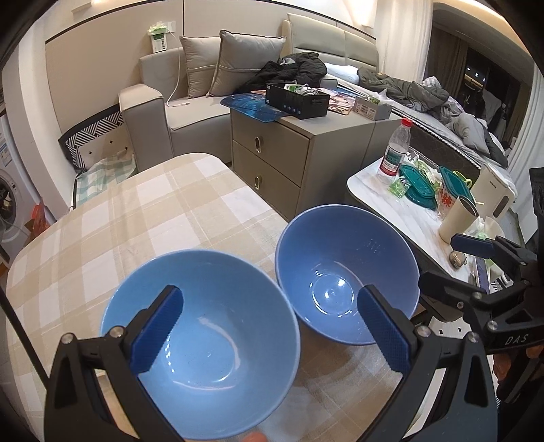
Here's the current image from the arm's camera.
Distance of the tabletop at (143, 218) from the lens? 33 cm
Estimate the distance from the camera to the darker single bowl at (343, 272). 26 cm
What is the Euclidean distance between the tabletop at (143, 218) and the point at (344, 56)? 263 cm
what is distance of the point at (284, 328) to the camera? 15 cm
